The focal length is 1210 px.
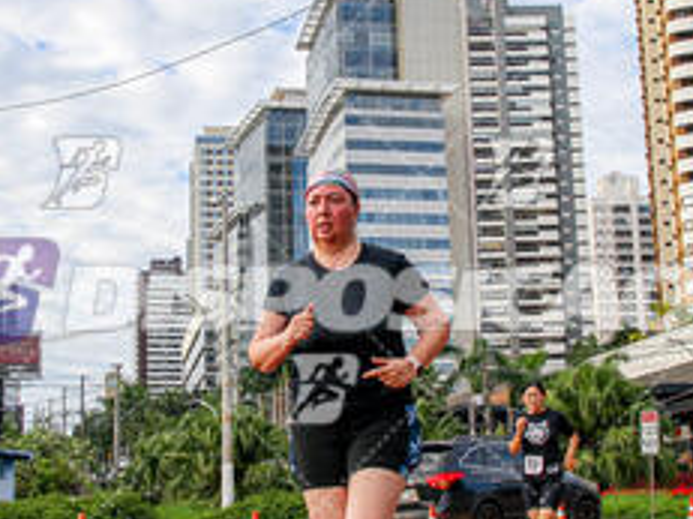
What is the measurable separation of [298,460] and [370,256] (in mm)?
697

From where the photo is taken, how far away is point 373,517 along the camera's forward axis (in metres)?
3.68

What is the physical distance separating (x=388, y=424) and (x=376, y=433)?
0.16 ft

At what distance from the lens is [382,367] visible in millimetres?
3759

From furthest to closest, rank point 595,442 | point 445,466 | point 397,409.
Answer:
point 595,442
point 445,466
point 397,409

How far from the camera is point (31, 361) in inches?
2678

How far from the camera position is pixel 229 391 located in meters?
30.7

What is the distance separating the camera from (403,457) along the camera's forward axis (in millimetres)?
3867

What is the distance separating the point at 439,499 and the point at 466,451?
75cm

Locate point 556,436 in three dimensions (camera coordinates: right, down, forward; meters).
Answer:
(1.87, 1.58, 10.90)

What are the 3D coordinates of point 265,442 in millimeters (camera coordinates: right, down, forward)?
(-2967, 6691, 44683)

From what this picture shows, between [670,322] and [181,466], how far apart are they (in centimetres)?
3990

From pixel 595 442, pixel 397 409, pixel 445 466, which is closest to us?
pixel 397 409

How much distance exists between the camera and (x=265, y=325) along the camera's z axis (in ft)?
12.7

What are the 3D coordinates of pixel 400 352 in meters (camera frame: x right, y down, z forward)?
(0.18, 0.30, 3.97)

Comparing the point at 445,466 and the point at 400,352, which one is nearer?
the point at 400,352

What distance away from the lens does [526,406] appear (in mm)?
10825

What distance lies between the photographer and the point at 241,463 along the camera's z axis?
4373 centimetres

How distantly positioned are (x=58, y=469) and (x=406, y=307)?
158 feet

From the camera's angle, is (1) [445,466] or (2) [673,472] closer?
(1) [445,466]

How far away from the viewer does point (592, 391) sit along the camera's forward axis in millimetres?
44918

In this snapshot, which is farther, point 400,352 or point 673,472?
point 673,472

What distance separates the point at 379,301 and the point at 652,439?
19955 mm
